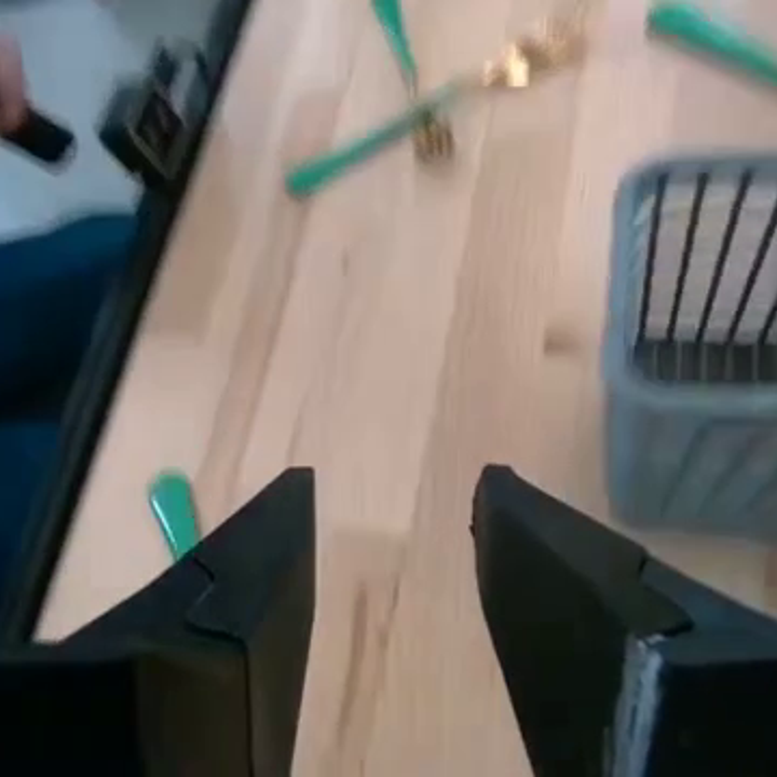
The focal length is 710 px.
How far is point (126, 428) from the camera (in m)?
0.395
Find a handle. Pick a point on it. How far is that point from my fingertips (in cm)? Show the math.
Where the fingertips would meet: at (399, 507), depth ≈ 10.9 cm
Handle: at (316, 171), depth ≈ 41.8 cm
Forward = object depth - fingertip depth = 41.8 - 10.9 = 30.9 cm
Right of the fingertips ≈ -1.9 cm
Down from the fingertips ≈ -14.6 cm
Straight-line distance = √(forward² + right² + down²) = √(30.9² + (-1.9)² + (-14.6)²) = 34.2 cm
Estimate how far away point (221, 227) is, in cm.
43.0
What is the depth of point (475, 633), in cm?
29.0
